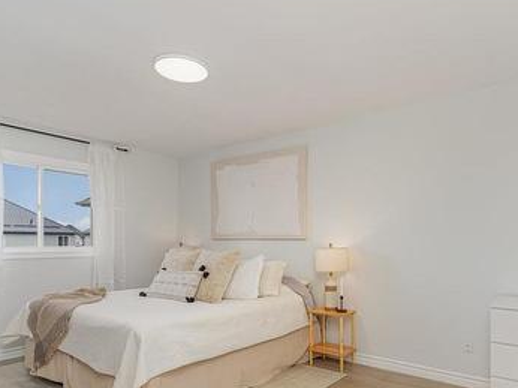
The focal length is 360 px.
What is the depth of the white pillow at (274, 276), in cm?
342.8
